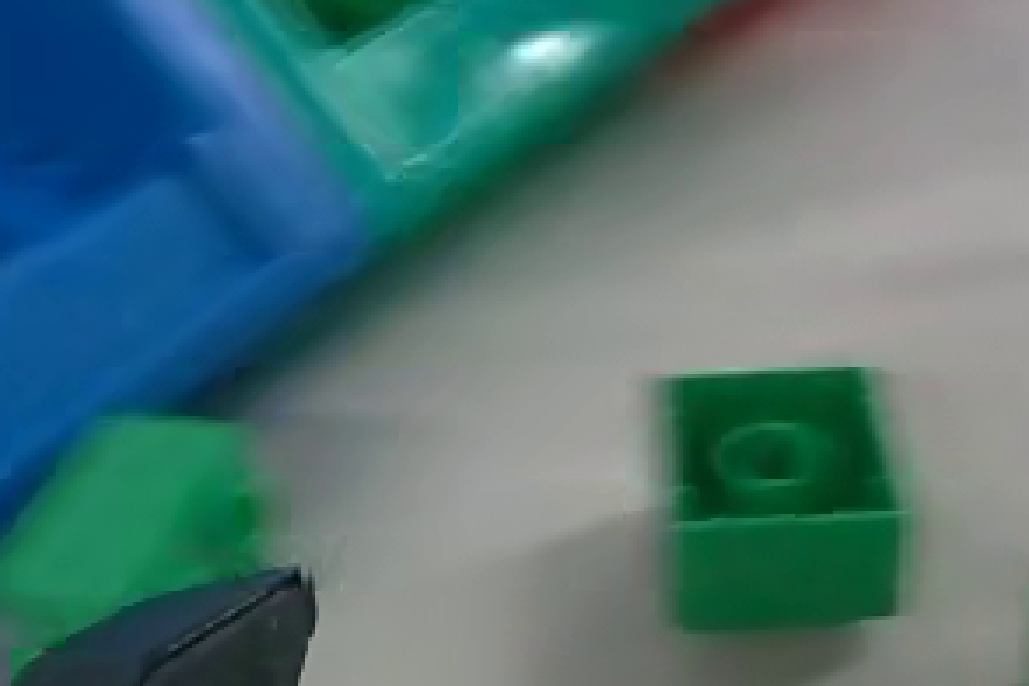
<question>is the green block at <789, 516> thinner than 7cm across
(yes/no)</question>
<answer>Yes.</answer>
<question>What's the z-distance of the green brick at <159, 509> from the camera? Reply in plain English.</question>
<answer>Depth: 17.1cm.</answer>
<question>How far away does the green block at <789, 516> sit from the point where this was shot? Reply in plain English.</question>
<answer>Looks like 17.5cm.</answer>
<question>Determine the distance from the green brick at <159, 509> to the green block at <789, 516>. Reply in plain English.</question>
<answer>I get 7.9cm.</answer>
